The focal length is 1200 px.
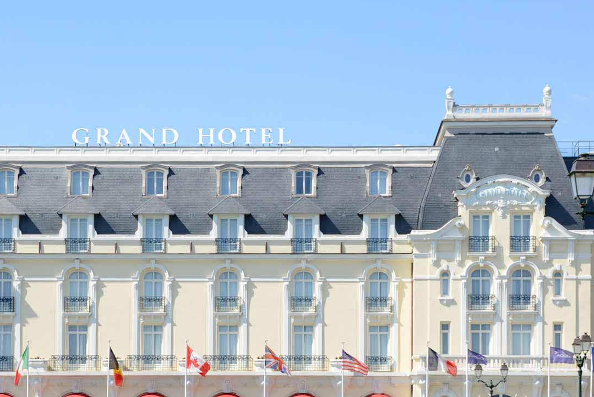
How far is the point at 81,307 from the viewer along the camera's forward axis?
66.5 m

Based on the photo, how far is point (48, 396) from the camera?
65.5 m

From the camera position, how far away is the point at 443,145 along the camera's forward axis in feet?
223

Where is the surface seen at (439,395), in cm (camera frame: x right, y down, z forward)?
(763, 1054, 6435)

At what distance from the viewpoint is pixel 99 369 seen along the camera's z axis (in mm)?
65538

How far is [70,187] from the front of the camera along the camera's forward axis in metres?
68.3

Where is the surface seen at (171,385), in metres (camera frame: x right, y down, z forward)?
(-6.94, 10.29, 65.85)

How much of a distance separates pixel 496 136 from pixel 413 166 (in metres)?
4.95

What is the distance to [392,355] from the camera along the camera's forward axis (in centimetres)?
6638

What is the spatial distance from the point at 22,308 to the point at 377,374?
20024 millimetres

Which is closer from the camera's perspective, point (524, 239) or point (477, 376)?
point (477, 376)

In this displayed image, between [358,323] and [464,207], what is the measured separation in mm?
8607

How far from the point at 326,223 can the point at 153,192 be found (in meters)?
10.0

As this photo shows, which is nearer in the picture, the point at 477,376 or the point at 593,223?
the point at 477,376

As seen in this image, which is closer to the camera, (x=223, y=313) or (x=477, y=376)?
(x=477, y=376)

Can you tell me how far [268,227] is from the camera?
67544 mm

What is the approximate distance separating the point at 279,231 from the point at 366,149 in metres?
7.04

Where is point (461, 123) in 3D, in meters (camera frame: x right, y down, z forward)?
(9.25, -4.19, 68.18)

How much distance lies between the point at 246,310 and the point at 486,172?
15315mm

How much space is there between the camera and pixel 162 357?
217 feet

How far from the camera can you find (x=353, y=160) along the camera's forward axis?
69113 millimetres
